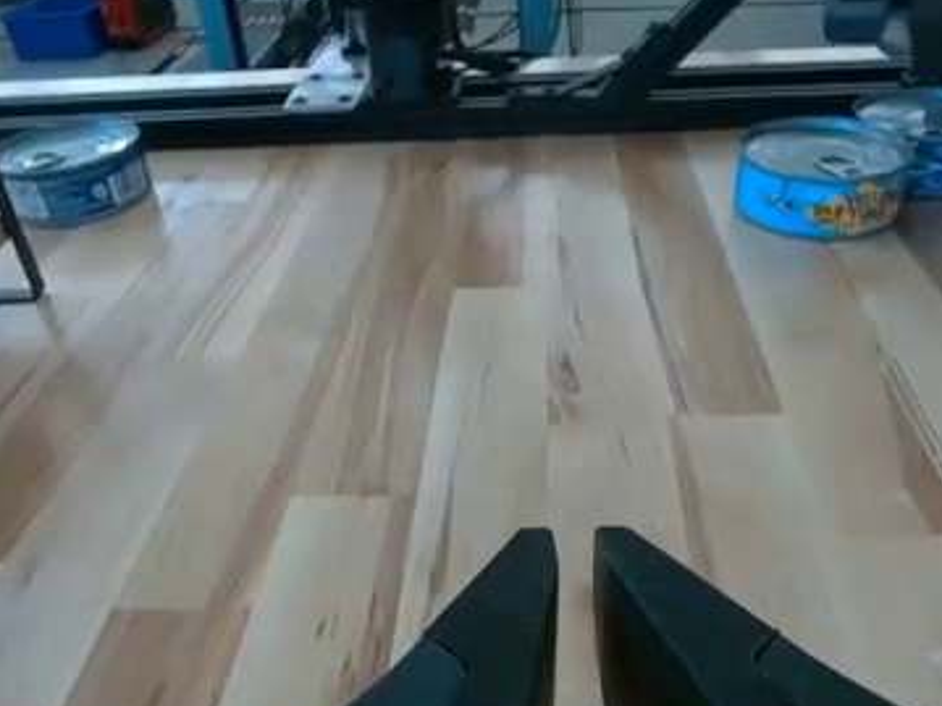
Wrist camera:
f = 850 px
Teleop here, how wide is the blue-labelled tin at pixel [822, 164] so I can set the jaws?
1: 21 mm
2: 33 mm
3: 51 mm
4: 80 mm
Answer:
4
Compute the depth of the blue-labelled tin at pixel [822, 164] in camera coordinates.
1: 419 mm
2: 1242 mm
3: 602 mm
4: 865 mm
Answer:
1
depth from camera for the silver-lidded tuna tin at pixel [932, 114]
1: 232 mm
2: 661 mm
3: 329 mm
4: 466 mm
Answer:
4
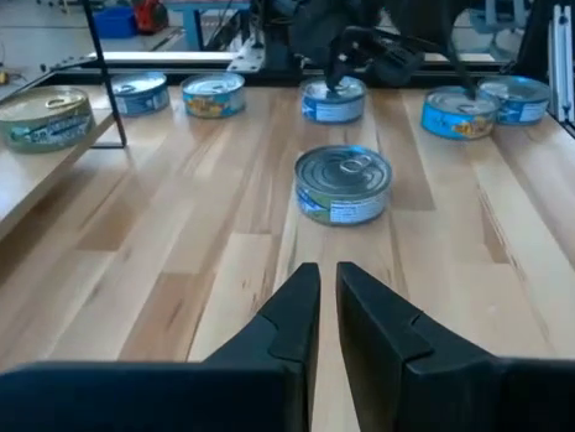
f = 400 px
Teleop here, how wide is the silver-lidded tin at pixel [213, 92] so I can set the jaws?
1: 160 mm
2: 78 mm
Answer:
2
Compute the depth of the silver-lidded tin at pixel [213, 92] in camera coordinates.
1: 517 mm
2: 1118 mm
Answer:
1
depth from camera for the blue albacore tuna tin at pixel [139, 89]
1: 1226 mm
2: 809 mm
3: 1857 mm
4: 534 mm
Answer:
4
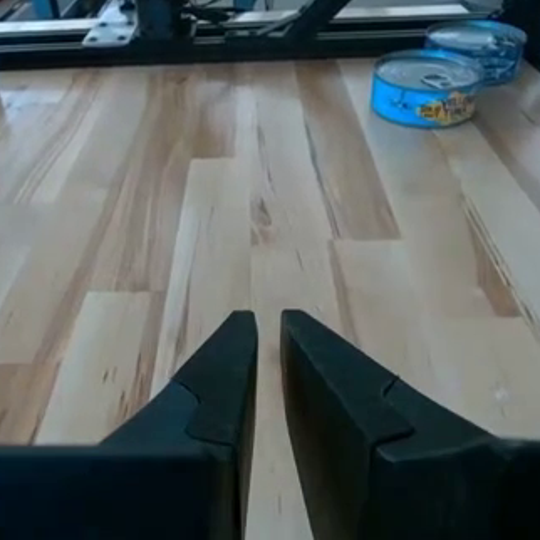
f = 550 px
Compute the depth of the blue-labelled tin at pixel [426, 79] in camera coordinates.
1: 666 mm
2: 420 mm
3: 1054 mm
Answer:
2
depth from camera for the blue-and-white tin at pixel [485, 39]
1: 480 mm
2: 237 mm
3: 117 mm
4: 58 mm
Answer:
1
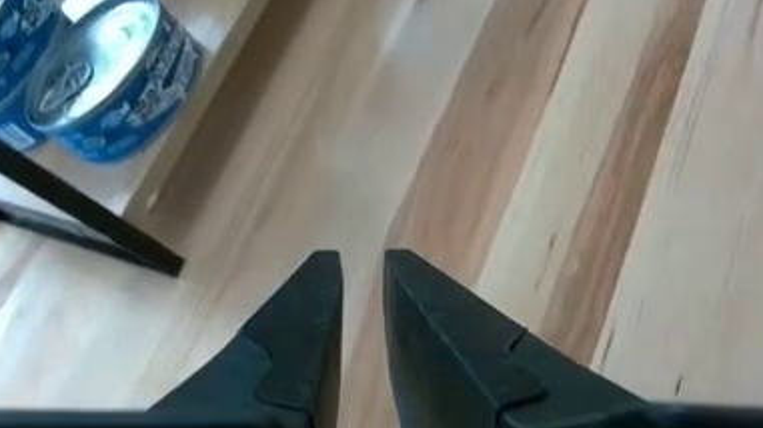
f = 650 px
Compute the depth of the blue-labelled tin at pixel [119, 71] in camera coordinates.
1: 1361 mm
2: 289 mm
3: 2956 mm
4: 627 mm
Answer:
2
